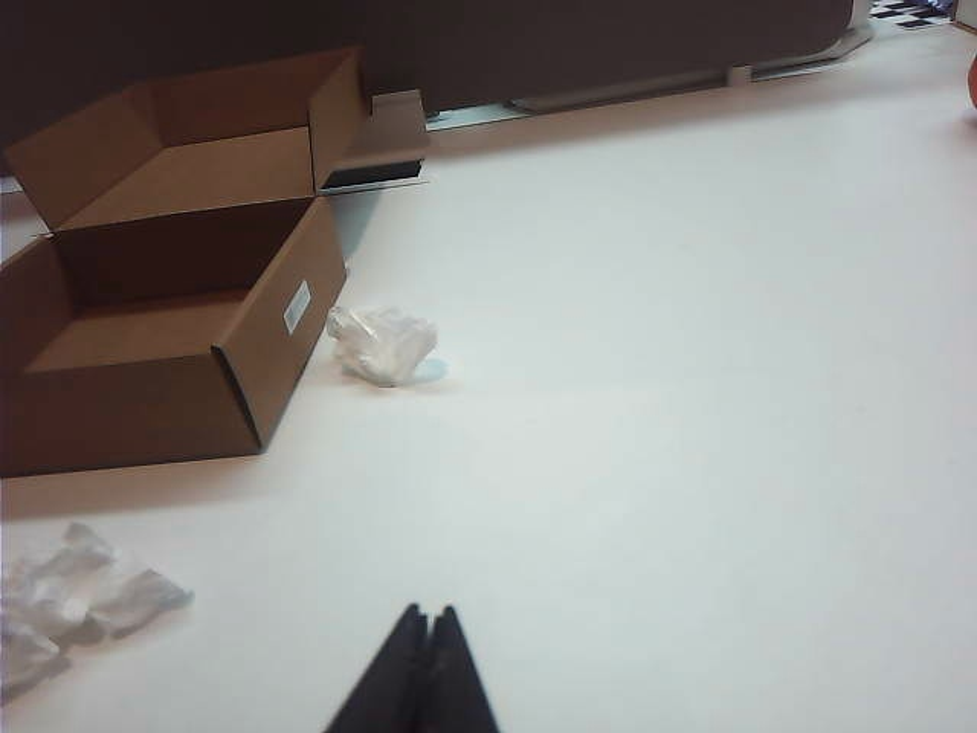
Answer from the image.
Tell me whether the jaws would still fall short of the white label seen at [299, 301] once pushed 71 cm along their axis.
No

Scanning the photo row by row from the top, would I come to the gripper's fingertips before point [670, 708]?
Yes

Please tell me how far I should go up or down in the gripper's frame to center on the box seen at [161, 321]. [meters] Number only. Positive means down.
+0.141

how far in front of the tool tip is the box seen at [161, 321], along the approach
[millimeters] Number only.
352

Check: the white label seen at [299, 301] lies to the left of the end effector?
Yes

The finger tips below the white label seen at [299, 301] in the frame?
Yes

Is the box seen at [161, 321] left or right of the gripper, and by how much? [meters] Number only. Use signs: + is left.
+0.227

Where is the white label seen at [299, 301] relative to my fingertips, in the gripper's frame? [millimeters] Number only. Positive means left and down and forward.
[+111, +97, +297]

